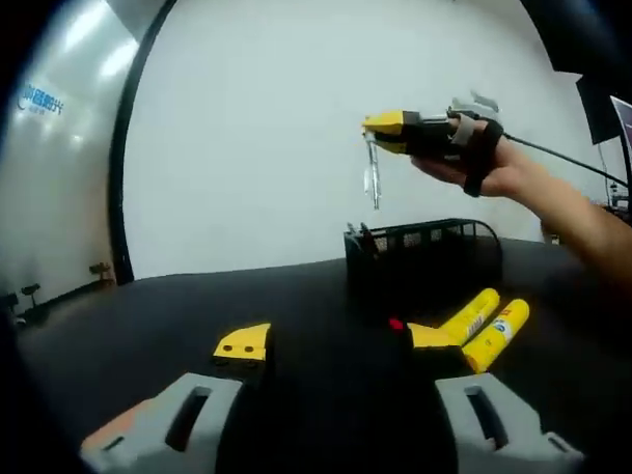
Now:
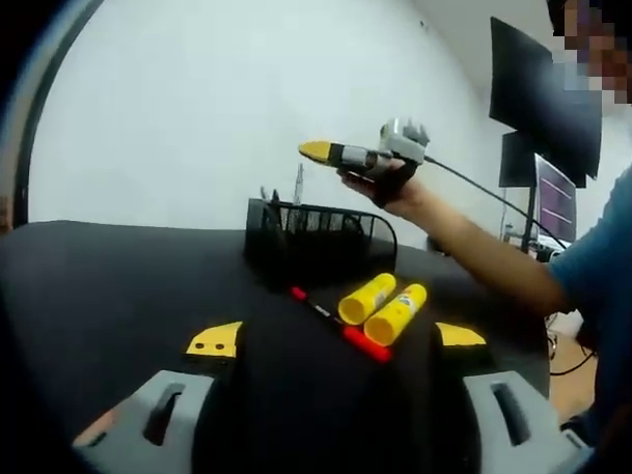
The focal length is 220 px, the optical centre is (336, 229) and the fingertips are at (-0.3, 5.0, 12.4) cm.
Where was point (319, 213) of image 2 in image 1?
[417, 233]
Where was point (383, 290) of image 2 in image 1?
[482, 313]
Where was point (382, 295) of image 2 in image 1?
[480, 318]
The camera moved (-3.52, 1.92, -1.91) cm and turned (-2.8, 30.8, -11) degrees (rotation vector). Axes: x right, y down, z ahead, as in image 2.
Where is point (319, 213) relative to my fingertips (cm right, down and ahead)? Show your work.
Same point in image 1: (417, 233)
Lens distortion: too large to triangulate
Depth by eye ≈ 34.7 cm
Right of the camera = (x - centre x) * depth / focal length = (319 - 336) * 34.7 / 220 = -2.7 cm
Down from the camera = (y - centre y) * depth / focal length = (213 - 229) * 34.7 / 220 = -2.5 cm
From the fingertips = (right, down, depth) - fingertips = (-2.7, -2.5, 34.7) - (-0.3, 5.0, 12.4) = (-2.4, -7.5, 22.3) cm
Would the fingertips close on that exact spot? no
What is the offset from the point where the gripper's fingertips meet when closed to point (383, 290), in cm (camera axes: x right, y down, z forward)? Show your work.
Same point in image 1: (482, 313)
Lens distortion: too large to triangulate
Depth by eye ≈ 23.7 cm
Right of the camera ≈ 5.2 cm
Down from the camera ≈ 6.9 cm
From the fingertips = (right, down, depth) - fingertips = (5.2, 6.9, 23.7) - (-0.3, 5.0, 12.4) = (5.5, 1.9, 11.3) cm
Would the fingertips close on that exact spot? no
